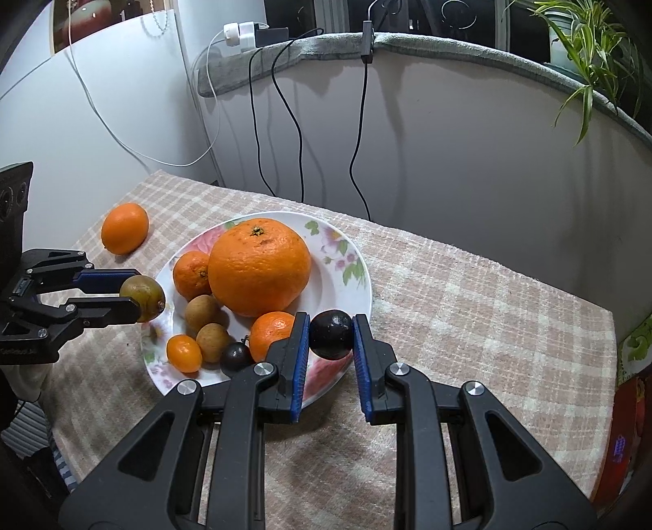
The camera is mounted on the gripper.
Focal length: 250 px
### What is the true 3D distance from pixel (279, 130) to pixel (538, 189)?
47.1 cm

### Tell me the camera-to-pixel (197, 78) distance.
42.1 cm

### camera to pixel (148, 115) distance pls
39.0 cm

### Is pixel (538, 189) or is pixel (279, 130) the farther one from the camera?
pixel (279, 130)

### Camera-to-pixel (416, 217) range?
42.7 cm

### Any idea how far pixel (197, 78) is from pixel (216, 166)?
26.2 cm

